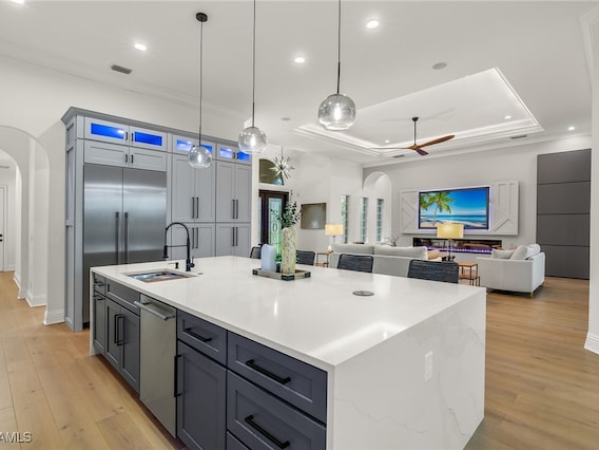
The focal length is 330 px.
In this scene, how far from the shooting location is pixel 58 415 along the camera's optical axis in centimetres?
217

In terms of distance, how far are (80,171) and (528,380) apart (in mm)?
4946

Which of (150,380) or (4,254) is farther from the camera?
(4,254)

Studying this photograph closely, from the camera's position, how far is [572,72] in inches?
173

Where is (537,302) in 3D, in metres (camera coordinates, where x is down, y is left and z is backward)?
(1.21, -3.69, -5.16)

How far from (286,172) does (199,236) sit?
4668mm

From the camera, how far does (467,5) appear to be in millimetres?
2988

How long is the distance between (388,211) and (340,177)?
295 centimetres

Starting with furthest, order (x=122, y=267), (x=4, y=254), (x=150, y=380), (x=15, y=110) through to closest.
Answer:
(x=4, y=254), (x=15, y=110), (x=122, y=267), (x=150, y=380)

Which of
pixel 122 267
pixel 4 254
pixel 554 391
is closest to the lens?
pixel 554 391

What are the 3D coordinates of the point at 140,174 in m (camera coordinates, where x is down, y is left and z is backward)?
(-0.66, 2.10, -4.34)

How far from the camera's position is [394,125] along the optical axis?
7.37 m

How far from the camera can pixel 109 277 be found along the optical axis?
263 centimetres

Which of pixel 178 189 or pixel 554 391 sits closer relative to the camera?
pixel 554 391

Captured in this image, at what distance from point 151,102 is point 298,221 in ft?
18.6

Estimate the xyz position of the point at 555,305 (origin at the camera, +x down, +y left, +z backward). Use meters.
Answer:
(1.21, -3.82, -4.97)

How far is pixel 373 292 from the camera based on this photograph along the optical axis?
2.03 m

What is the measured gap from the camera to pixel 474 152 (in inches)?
340

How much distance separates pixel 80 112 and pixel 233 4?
7.37 feet

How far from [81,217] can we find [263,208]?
5520mm

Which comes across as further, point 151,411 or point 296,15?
point 296,15

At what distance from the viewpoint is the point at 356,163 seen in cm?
1031

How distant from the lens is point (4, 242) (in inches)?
329
